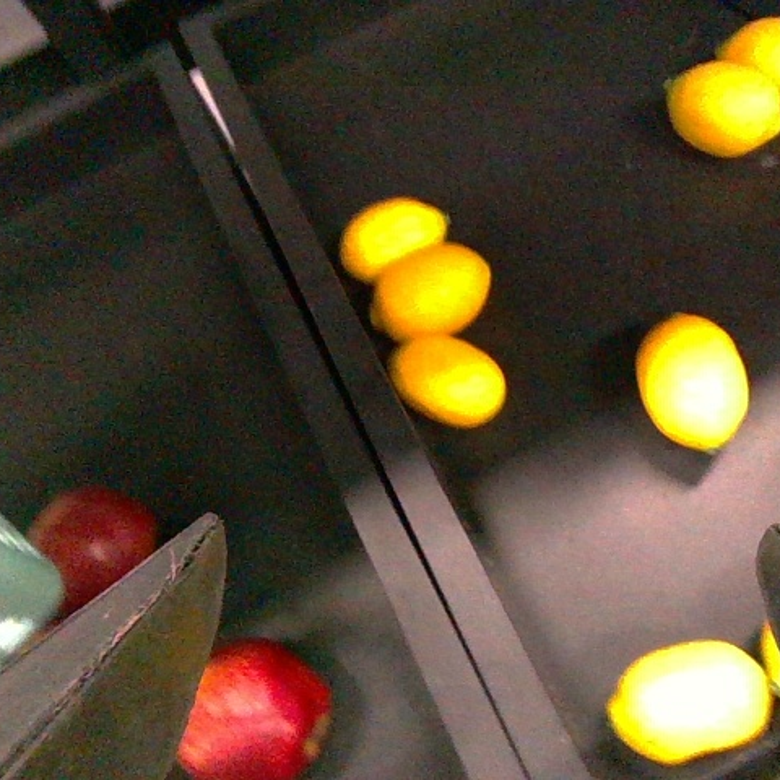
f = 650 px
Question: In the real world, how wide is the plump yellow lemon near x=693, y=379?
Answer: 6.6 centimetres

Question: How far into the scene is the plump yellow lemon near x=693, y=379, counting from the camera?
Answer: 38.8 centimetres

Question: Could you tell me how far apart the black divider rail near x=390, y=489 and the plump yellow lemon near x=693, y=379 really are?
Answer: 19.4 centimetres

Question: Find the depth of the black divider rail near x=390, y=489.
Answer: 39.3 centimetres

